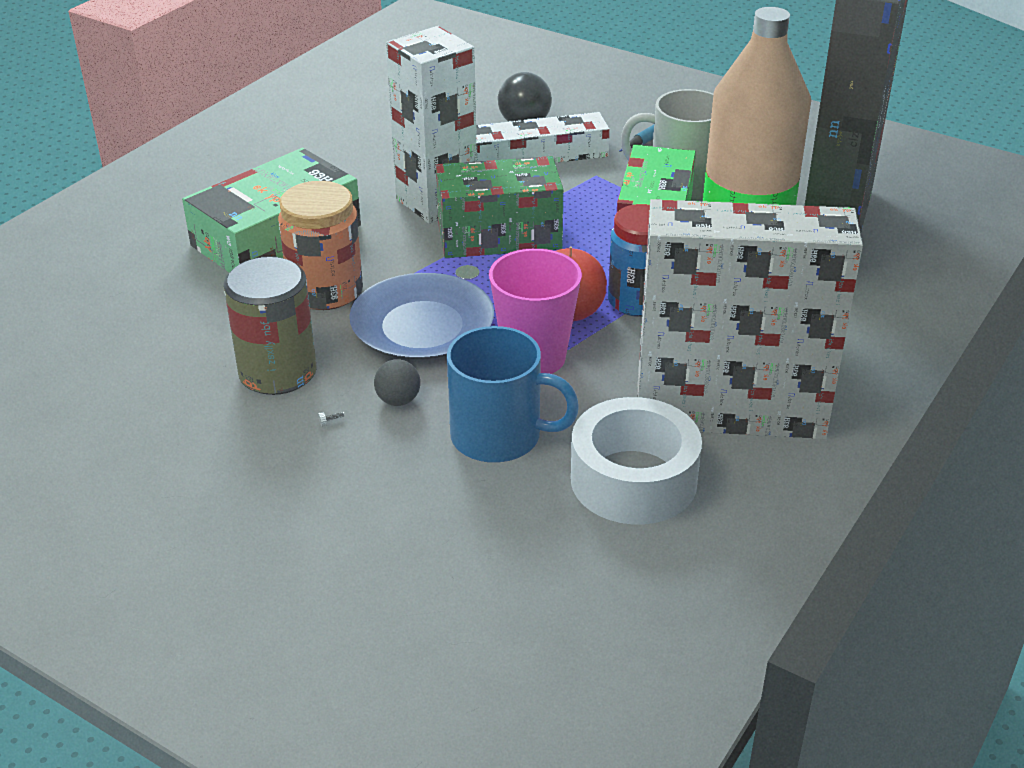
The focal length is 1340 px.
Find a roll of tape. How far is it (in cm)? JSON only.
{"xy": [635, 486], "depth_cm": 109.4}
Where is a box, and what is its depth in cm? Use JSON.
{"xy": [747, 313], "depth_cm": 112.7}
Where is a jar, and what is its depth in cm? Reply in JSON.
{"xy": [322, 241], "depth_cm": 130.6}
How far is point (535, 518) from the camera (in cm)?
112.7
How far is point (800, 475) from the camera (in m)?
1.168
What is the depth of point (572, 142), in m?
1.585
